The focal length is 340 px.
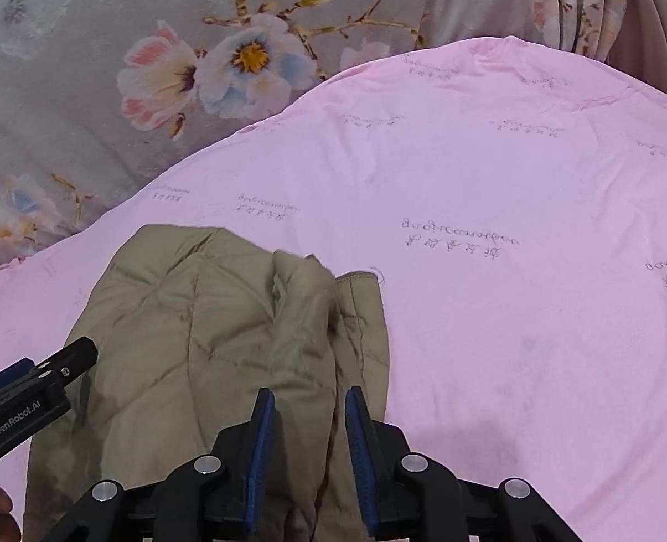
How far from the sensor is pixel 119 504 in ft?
0.17

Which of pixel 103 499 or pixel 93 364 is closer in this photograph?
pixel 103 499

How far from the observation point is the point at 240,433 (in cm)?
8.6

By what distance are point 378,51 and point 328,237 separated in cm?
45.8

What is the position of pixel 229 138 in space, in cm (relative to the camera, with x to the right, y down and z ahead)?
(-19.4, -26.0, 60.4)

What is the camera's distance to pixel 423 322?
0.703 feet

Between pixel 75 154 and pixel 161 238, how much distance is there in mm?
506

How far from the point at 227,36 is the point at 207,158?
224 millimetres

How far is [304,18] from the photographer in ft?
1.54

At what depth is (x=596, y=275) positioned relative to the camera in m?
0.19

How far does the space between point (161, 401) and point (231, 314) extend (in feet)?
0.19

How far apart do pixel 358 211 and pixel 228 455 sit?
10.77 inches

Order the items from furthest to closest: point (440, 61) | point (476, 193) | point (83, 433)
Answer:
point (440, 61)
point (476, 193)
point (83, 433)

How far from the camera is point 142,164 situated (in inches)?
23.16

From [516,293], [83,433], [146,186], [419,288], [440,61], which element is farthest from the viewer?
[146,186]

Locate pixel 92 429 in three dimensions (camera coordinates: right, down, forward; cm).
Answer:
(-12.7, 8.0, 13.3)

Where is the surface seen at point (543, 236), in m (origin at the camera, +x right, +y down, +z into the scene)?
(0.161, -0.031, 0.227)

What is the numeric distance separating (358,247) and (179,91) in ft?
1.57

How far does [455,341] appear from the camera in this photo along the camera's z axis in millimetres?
195

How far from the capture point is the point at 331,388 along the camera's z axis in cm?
15.2

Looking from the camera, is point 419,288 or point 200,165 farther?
point 200,165

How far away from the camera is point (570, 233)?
0.719 ft

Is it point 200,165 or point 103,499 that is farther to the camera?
point 200,165
